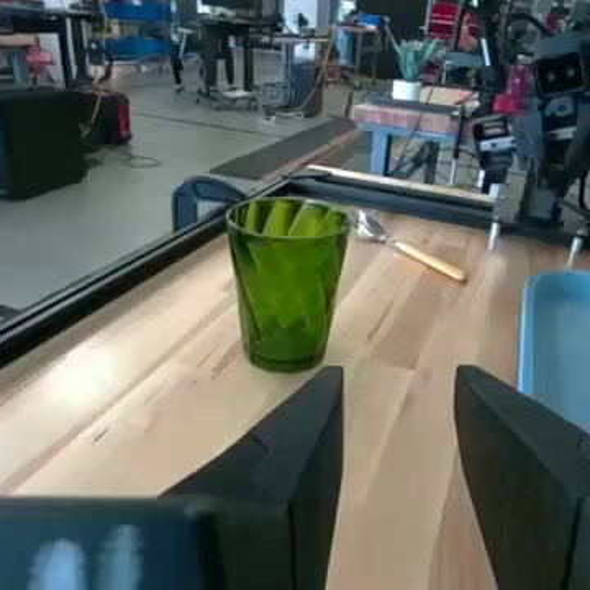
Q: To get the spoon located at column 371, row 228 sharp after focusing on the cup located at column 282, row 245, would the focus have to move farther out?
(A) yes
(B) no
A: A
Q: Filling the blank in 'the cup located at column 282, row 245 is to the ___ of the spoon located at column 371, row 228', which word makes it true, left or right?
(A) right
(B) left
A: B
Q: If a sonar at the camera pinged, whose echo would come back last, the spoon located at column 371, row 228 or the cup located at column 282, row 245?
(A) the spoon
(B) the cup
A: A
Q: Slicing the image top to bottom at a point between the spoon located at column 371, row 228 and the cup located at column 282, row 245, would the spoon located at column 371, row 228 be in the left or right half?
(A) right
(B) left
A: A
